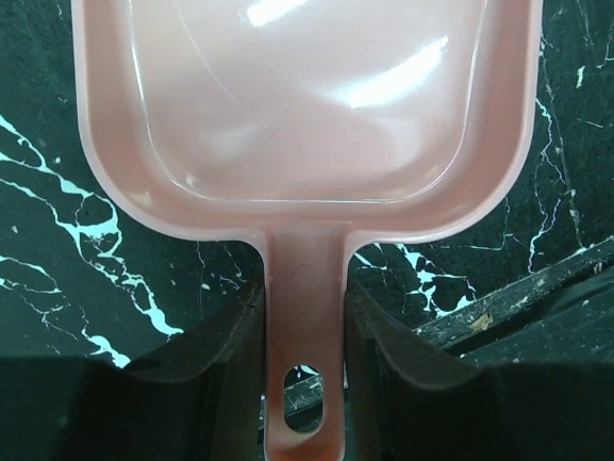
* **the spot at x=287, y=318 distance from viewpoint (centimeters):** 13.6
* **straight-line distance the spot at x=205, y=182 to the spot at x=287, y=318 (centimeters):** 6.4
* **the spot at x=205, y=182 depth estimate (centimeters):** 16.4
